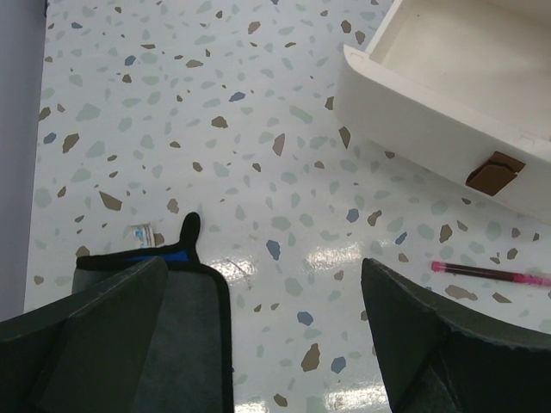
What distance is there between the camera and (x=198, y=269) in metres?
0.330

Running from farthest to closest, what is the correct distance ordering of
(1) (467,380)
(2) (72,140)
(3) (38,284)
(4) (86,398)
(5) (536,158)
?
(2) (72,140) > (3) (38,284) > (5) (536,158) > (4) (86,398) > (1) (467,380)

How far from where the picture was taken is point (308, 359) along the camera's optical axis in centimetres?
31.2

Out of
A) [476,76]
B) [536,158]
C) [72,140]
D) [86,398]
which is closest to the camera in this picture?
[86,398]

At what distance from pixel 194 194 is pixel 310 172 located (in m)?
0.127

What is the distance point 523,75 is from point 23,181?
0.515 m

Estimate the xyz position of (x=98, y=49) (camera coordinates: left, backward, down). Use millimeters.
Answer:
(228, -415, -200)

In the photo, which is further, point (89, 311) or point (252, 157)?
point (252, 157)

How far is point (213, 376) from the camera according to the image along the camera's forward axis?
0.997ft

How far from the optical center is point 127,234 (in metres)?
0.348

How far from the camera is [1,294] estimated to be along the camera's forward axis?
1.081ft

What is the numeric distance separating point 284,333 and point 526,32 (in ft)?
1.170

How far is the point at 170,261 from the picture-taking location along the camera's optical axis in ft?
1.093

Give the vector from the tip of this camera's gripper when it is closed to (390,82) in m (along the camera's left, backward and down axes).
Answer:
(-0.083, -0.080, -0.111)

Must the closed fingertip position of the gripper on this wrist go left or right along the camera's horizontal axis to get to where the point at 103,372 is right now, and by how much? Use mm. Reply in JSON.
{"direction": "left", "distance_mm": 43}

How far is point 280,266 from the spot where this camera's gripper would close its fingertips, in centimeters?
19.1

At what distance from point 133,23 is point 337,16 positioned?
0.852ft

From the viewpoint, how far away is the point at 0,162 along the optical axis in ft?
1.176

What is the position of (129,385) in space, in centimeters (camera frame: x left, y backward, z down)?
(5.1, -11.2, 5.9)

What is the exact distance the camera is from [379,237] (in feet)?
1.123

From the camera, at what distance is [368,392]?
30.3 centimetres

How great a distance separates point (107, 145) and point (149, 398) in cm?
26.7

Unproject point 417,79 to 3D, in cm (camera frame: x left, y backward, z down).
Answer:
(-12.1, -29.7, -11.6)

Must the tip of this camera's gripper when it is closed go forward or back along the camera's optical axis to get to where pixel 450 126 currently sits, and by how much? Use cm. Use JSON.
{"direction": "forward", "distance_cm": 8.0}

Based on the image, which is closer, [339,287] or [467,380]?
[467,380]

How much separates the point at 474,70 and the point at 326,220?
192 mm

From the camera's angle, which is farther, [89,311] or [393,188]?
[393,188]
